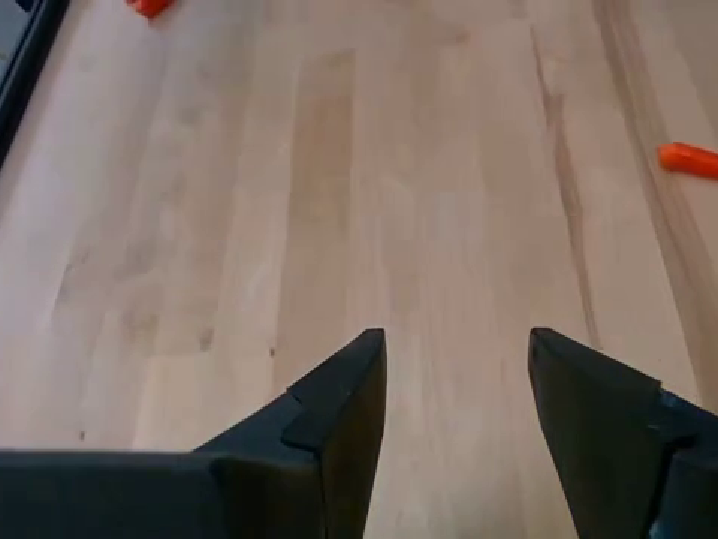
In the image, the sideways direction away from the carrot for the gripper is left.
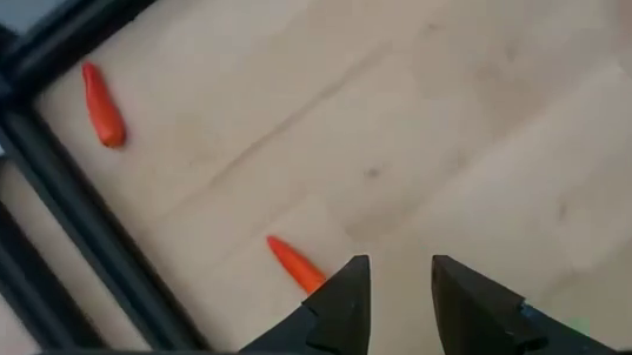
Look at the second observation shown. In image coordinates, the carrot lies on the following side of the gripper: left.
